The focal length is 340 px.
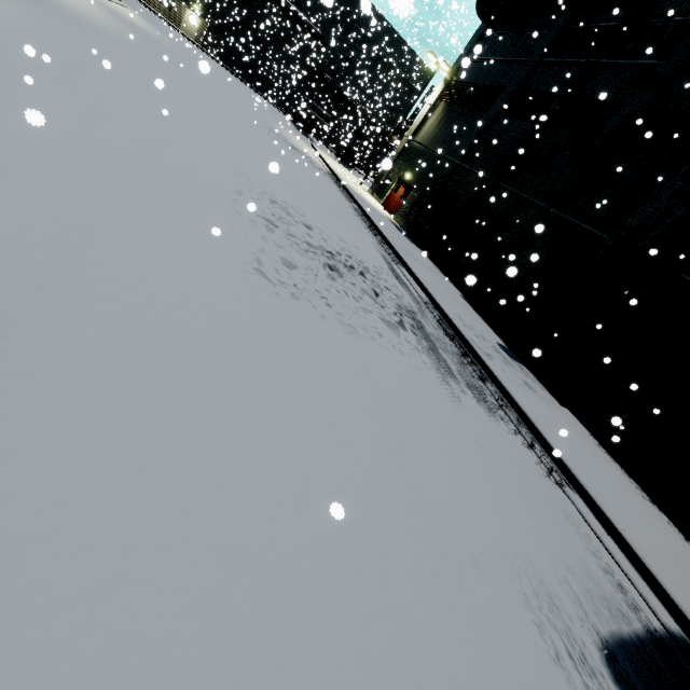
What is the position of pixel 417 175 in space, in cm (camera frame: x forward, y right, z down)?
(2397, 506, -1180)

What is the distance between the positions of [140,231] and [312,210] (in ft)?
25.7

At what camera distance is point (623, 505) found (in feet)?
23.6

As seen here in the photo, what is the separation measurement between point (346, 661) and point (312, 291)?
5.05 meters

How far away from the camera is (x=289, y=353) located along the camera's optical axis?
4301 millimetres

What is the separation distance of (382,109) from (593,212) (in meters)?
44.2

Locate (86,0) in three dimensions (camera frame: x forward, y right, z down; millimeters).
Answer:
(15414, -11536, -15390)

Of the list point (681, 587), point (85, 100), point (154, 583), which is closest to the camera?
point (154, 583)

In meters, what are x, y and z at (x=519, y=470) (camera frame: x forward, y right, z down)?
(5.92, 2.99, 2.15)

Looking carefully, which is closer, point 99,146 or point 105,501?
point 105,501

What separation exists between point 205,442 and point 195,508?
1.71 ft

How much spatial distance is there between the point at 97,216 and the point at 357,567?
4567 millimetres

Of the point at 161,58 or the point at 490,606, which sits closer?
the point at 490,606

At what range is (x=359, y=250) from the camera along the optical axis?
11.3 meters

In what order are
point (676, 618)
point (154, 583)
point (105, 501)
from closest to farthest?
point (154, 583), point (105, 501), point (676, 618)

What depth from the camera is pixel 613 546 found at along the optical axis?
5.79m

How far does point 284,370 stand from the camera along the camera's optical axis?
3.97m

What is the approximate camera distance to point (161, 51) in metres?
17.9

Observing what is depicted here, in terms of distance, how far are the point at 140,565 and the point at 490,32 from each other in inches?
491

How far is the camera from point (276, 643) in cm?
199

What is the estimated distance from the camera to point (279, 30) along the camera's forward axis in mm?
40125

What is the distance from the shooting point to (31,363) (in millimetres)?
2320

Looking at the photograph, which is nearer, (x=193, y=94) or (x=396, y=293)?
(x=396, y=293)
